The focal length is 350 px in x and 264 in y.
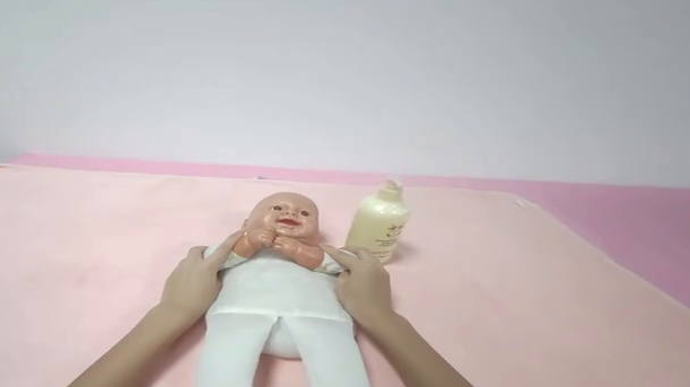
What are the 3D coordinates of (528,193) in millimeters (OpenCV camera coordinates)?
(415, 11, 958)

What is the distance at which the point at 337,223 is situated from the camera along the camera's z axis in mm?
652

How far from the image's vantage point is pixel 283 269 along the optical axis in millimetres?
409

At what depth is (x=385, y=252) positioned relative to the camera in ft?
1.77

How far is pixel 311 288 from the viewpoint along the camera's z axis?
391 mm

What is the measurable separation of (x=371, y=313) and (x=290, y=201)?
0.773 ft

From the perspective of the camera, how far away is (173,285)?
14.18 inches

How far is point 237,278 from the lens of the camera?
15.51 inches

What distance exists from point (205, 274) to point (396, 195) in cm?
28.5

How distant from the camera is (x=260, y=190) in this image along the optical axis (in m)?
0.74

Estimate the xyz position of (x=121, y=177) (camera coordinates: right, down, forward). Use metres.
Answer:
(-0.502, -0.056, 0.734)

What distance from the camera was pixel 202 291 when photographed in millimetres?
360

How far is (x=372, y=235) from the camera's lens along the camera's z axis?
1.711ft

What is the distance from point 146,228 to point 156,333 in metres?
0.33

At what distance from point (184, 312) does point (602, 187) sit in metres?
1.05

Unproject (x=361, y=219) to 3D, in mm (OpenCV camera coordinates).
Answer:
(22, 50, 526)
